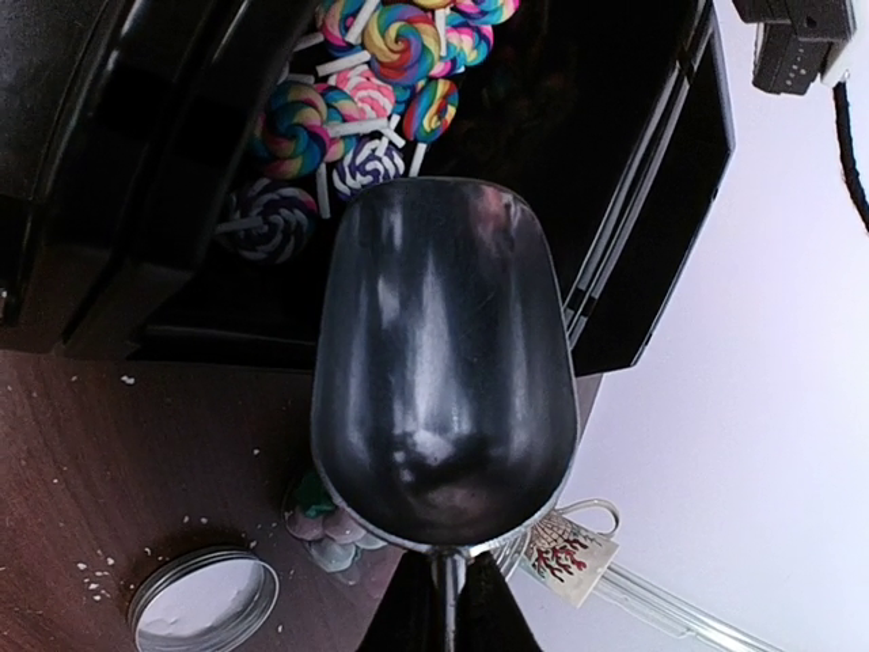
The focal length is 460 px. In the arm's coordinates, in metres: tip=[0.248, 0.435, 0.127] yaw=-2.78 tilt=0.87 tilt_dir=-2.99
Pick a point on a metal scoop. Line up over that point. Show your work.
Metal scoop: pixel (444, 421)
Where the gripper would land: (212, 367)
Offset right in the image: about 0.015 m
Offset up in the image: about 0.028 m (as if seen from straight overhead; perspective puts the point's pixel below the landing spot)
Image right, in the arm's axes = (cos(yaw), sin(yaw)) = (cos(-2.78), sin(-2.78)) = (-0.935, -0.354)
Image up, in the arm's axes = (-sin(yaw), cos(yaw)) = (0.354, -0.935)
Move = offset right * image right + offset up * image up = 0.015 * (-0.935, -0.354) + 0.028 * (0.354, -0.935) = (-0.004, -0.031) m
New position = tip + move = (0.248, 0.435) + (-0.004, -0.031) = (0.244, 0.404) m
Length of the move = sqrt((-0.004)^2 + (-0.031)^2) = 0.031 m
Already lined up (within 0.02 m)? 0.031 >= 0.02, so no
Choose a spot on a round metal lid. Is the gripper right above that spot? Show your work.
Round metal lid: pixel (212, 596)
Where the gripper would land: (212, 367)
Offset right in the image: about -0.054 m
Offset up in the image: about -0.124 m
Image right, in the arm's axes = (cos(yaw), sin(yaw)) = (cos(-2.78), sin(-2.78)) = (-0.935, -0.354)
Image up, in the arm's axes = (-sin(yaw), cos(yaw)) = (0.354, -0.935)
Move = offset right * image right + offset up * image up = -0.054 * (-0.935, -0.354) + (-0.124) * (0.354, -0.935) = (0.007, 0.135) m
New position = tip + move = (0.248, 0.435) + (0.007, 0.135) = (0.255, 0.570) m
Length of the move = sqrt(0.007^2 + 0.135^2) = 0.135 m
Lined up (within 0.02 m)? 0.135 >= 0.02, so no
